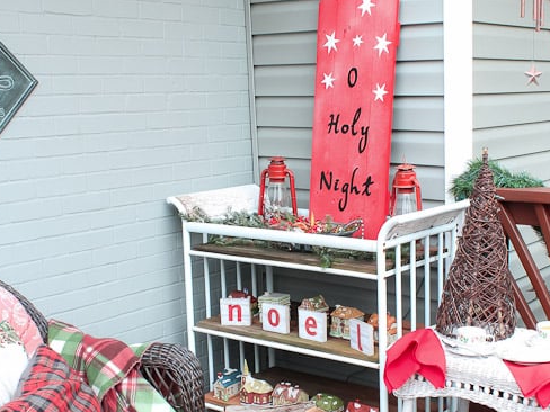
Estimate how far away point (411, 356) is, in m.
2.719
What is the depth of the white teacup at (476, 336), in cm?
270.9
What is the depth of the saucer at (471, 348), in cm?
267.4
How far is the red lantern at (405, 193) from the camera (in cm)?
318.9
